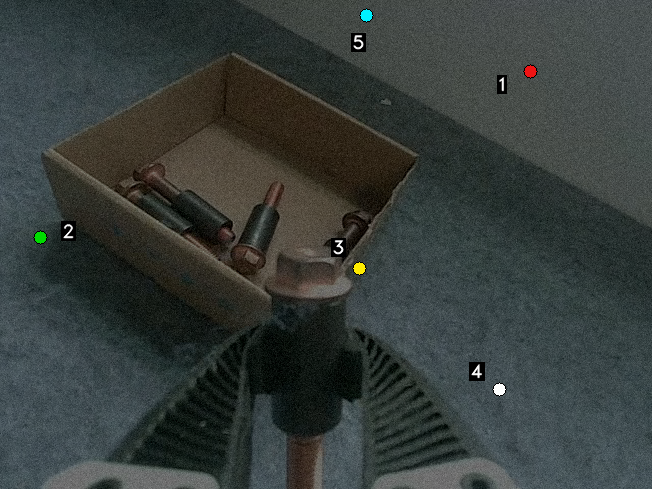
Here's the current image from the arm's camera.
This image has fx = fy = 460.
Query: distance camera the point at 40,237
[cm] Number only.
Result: 25.7
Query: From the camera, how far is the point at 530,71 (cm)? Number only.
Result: 37.7
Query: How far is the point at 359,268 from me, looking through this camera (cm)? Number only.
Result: 29.8
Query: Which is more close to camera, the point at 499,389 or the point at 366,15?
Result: point at 499,389
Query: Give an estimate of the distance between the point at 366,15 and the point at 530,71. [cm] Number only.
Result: 15.1
